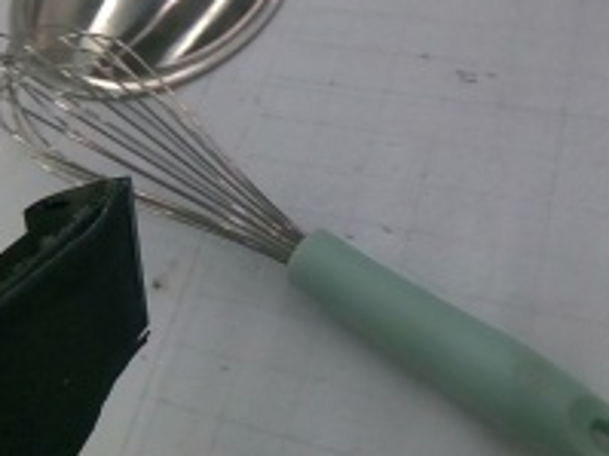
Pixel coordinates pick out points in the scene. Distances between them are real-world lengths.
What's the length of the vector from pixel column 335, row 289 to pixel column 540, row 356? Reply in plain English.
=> Best guess: 0.067 m.
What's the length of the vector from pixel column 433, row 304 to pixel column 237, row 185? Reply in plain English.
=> Best guess: 0.100 m.
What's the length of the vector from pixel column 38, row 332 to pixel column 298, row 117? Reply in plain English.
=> Best guess: 0.214 m.
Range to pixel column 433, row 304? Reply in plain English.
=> It's roughly 0.209 m from the lens.
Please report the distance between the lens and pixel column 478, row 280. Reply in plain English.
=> I'd estimate 0.229 m.
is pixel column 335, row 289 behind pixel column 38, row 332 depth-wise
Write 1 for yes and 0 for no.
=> 1
